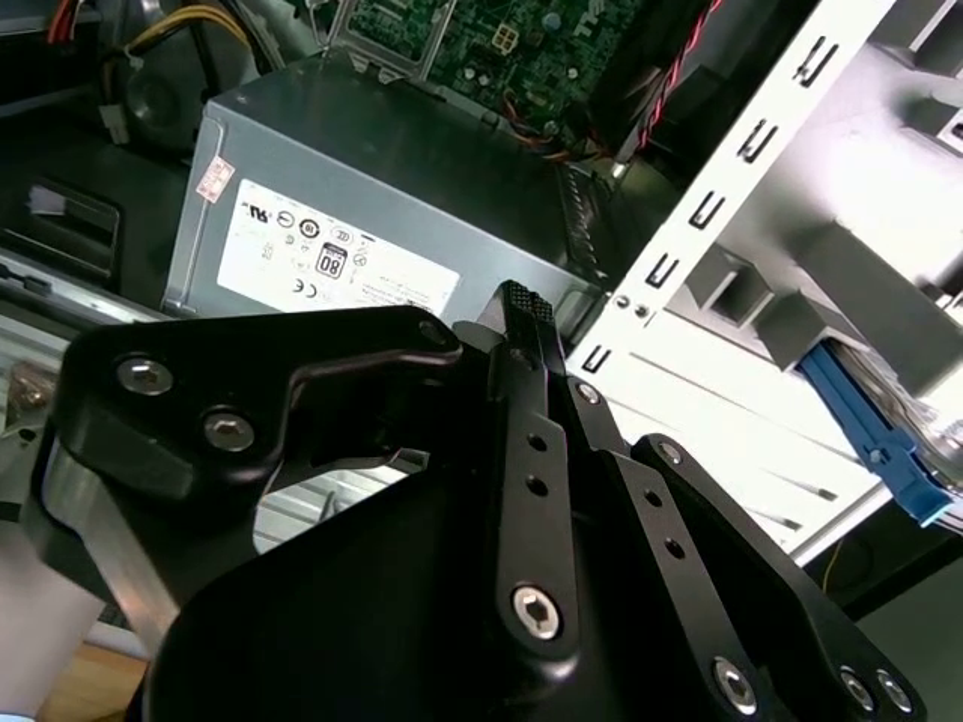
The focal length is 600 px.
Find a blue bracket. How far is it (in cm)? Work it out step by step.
Position in the image: (884, 447)
Edge pixels: (855, 450), (887, 423)
Size in pixels = √((887 - 855)² + (450 - 423)²) = 42 px
Real size ≈ 2.0 cm
Depth = focal length × real size / size in pixels = 600 × 2.0 / 42 = 28.6 cm
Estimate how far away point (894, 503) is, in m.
1.554
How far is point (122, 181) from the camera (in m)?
0.301
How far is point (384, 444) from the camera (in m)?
0.106
